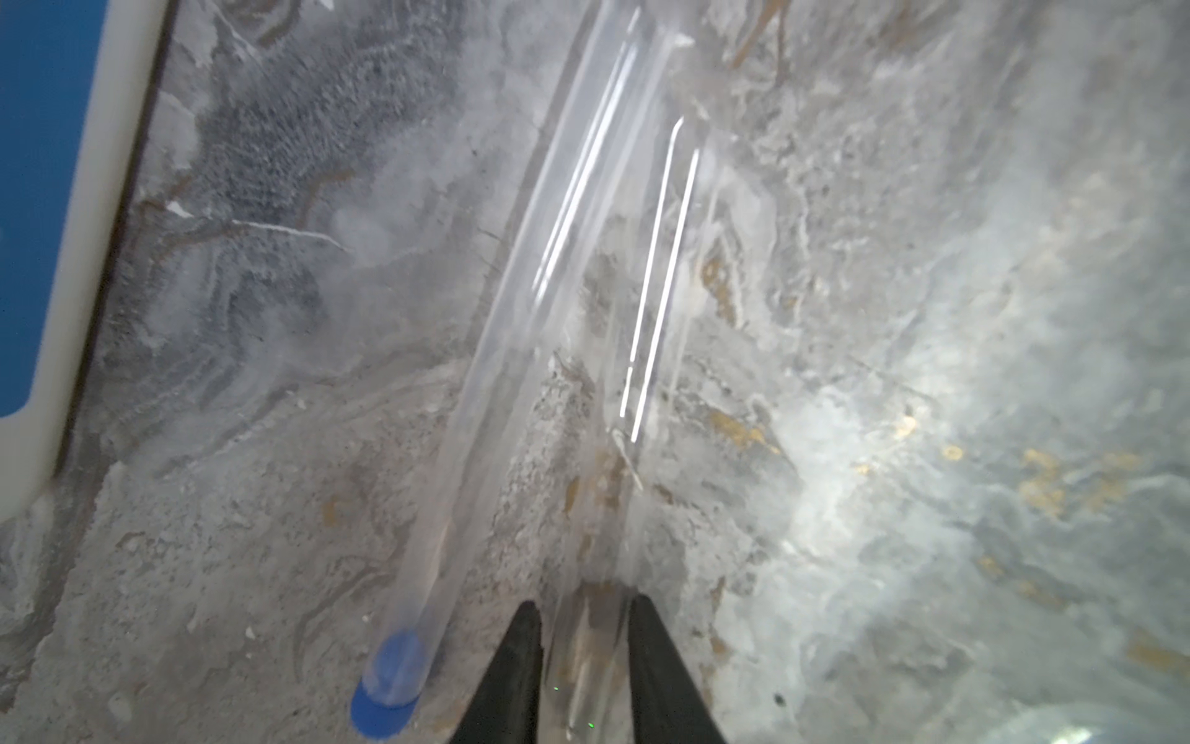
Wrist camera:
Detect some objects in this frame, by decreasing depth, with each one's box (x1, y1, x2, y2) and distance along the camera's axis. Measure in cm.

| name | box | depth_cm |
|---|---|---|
| clear plastic tube | [539, 95, 720, 742] | 8.1 |
| clear plastic tube | [352, 0, 672, 736] | 7.8 |

